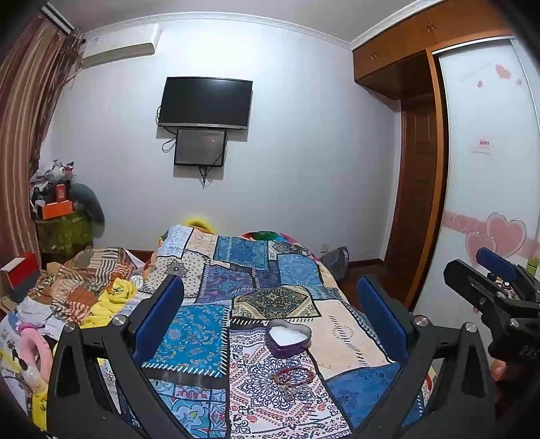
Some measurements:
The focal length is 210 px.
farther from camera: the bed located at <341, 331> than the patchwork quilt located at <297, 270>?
no
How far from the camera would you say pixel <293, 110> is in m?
approx. 1.64 meters
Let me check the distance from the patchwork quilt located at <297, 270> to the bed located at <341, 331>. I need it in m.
approx. 0.50 meters
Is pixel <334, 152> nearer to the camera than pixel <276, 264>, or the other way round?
pixel <276, 264>
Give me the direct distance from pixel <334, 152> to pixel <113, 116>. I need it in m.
approx. 2.06 meters
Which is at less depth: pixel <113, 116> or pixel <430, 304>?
pixel <430, 304>
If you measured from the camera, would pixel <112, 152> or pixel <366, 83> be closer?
pixel <112, 152>
